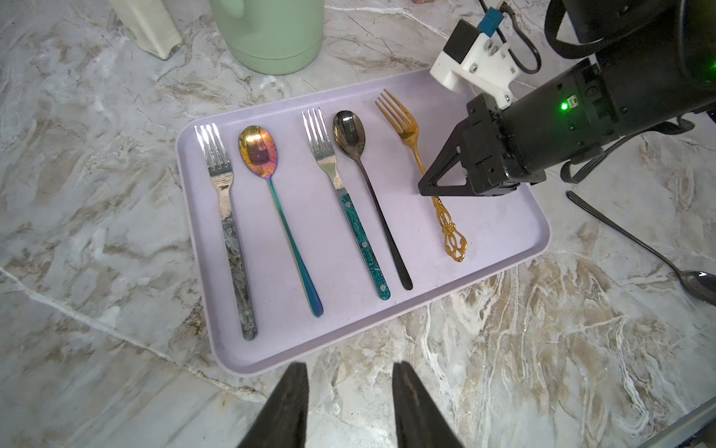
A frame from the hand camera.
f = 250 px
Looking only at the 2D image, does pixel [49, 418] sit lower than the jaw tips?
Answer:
Yes.
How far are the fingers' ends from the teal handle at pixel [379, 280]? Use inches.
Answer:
It's 6.4in.
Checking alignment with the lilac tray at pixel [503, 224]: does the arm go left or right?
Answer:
I'd say right.
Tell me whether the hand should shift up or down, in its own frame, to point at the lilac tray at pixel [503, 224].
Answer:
In gripper coordinates, the vertical direction toward the lilac tray at pixel [503, 224] is down.
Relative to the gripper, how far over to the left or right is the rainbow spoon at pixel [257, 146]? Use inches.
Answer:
Looks like 4.2in left.
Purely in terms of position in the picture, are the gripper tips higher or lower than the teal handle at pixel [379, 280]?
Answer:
The gripper tips are lower in the picture.
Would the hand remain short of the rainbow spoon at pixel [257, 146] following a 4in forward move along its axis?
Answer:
yes
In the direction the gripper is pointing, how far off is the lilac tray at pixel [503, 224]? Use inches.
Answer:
Close to 8.1in.
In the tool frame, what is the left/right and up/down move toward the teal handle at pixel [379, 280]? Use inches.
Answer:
It's 1.0in right and 2.8in down in the gripper's frame.
